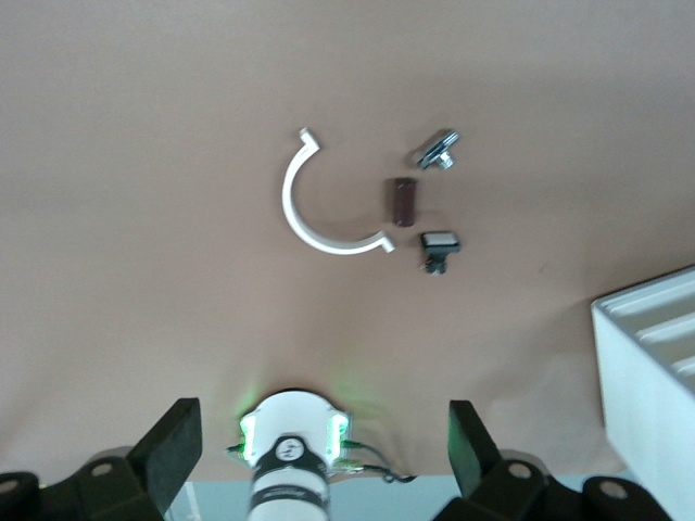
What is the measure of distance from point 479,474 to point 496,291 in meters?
0.579

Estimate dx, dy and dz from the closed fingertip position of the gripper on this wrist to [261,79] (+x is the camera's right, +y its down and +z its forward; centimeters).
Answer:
(-9.5, -28.0, 32.7)

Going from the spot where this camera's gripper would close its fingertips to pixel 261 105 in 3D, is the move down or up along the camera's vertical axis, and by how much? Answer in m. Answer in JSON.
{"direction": "up", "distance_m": 0.254}

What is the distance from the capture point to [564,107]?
52.9 centimetres

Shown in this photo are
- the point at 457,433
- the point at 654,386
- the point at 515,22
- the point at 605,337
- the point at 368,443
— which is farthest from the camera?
the point at 368,443

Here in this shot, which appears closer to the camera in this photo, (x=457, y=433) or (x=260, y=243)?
(x=457, y=433)

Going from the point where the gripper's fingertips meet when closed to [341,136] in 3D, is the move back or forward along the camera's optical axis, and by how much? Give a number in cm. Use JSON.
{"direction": "forward", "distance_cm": 36.5}

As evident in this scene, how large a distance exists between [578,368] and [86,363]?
84.4 cm

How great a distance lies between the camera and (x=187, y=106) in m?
0.501

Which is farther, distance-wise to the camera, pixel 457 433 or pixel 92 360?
pixel 92 360

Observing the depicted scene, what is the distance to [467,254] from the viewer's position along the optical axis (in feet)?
2.047

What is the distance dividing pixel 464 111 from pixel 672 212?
1.182ft

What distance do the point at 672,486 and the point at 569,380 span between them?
0.201 meters

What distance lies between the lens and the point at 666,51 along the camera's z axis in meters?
0.504

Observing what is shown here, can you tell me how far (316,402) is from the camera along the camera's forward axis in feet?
2.416

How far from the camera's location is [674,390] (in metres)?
0.520

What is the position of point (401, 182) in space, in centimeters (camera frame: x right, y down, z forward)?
(6.6, -10.8, 55.2)

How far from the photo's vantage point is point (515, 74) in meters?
0.506

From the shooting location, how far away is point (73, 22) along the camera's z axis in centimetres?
45.3

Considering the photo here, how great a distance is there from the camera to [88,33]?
1.503 ft

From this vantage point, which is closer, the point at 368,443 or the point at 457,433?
the point at 457,433

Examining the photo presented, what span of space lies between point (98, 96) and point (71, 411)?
549mm

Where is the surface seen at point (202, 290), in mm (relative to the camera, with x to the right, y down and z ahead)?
(-221, 38, 626)

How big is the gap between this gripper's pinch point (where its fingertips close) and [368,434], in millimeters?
692

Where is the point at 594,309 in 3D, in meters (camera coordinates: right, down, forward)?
(0.384, 0.071, 0.659)

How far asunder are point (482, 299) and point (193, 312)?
1.476 feet

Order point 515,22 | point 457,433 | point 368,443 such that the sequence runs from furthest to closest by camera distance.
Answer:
point 368,443 → point 515,22 → point 457,433
